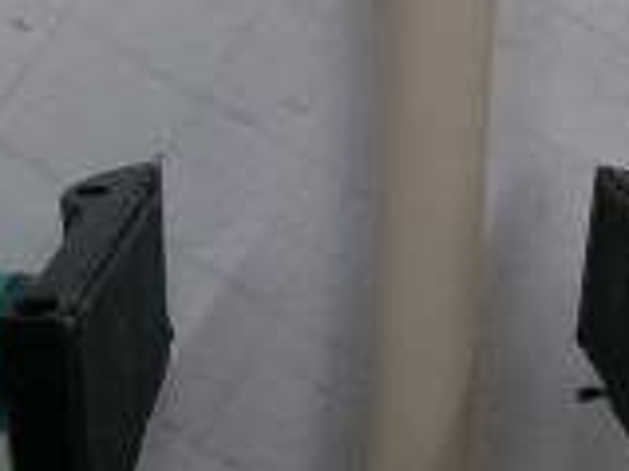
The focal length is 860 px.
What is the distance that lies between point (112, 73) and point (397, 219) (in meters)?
0.046

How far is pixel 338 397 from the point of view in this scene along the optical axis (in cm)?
11.0

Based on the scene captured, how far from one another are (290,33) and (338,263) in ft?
0.110

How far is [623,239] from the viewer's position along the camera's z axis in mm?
85

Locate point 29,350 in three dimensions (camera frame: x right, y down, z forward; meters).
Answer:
(-0.022, 0.009, 0.067)

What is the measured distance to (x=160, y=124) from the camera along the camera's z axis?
0.116 m

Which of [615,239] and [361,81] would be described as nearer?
[615,239]

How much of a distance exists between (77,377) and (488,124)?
0.216 ft

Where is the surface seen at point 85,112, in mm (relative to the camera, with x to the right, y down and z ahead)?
(-31, -17, 115)

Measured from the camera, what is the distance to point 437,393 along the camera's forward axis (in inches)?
3.63

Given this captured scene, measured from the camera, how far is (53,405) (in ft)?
0.222

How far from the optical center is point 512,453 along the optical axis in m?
0.110

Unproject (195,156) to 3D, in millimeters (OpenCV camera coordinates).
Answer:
(-16, -11, 115)

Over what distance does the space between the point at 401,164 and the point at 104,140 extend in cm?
4.2

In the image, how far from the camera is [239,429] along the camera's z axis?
10.8 cm

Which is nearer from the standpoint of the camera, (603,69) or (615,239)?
(615,239)

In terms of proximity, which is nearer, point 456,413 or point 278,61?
point 456,413

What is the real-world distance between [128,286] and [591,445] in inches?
2.59

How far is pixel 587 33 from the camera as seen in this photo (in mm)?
123

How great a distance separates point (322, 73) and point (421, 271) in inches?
1.48

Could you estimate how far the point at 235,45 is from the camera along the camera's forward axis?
11.9 centimetres
